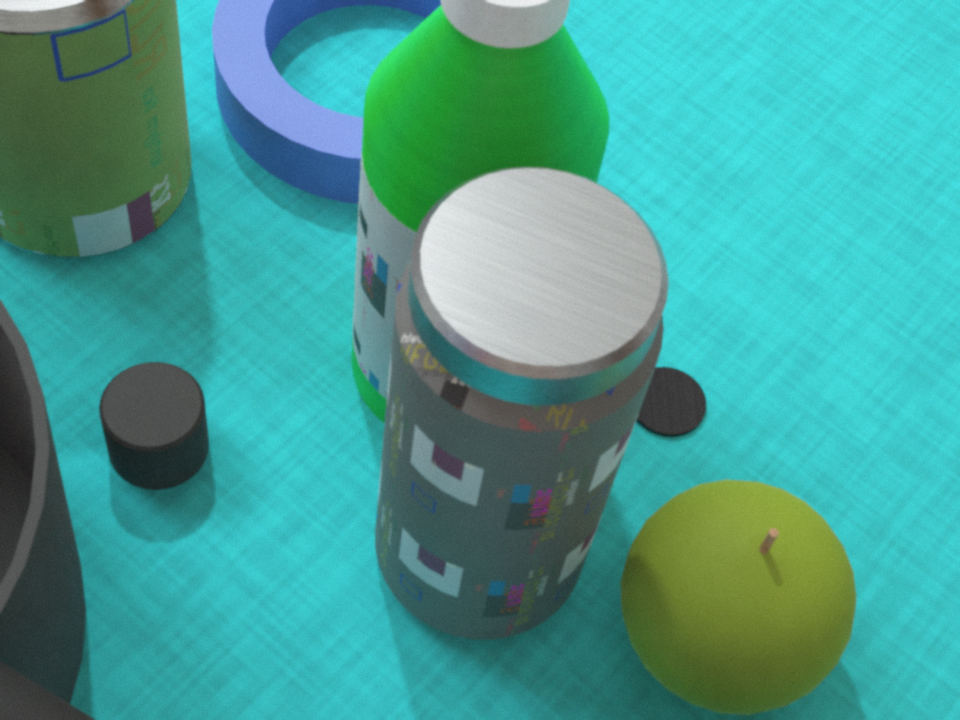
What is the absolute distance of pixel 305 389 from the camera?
1.587 feet

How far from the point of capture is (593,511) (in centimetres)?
39.3

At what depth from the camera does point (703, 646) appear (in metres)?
0.400

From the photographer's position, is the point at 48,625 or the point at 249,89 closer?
the point at 48,625

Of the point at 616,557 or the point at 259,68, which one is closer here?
the point at 616,557

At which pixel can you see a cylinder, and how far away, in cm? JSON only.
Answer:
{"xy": [155, 425], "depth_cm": 44.3}

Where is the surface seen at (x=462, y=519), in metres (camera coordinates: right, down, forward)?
(-0.004, 0.039, 0.379)

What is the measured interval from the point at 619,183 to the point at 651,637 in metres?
0.187

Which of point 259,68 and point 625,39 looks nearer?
point 259,68

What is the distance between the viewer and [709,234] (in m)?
0.532

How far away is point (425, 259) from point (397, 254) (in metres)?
0.071

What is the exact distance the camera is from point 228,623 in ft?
1.444

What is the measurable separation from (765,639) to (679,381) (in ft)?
0.390

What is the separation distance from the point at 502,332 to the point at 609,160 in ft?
0.759

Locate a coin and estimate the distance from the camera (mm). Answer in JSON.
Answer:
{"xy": [672, 403], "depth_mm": 492}

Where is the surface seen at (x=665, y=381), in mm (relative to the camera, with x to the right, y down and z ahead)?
(59, 7, 496)

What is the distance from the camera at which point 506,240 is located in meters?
0.340

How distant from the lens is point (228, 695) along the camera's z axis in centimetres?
42.9

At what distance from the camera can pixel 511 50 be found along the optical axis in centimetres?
35.7
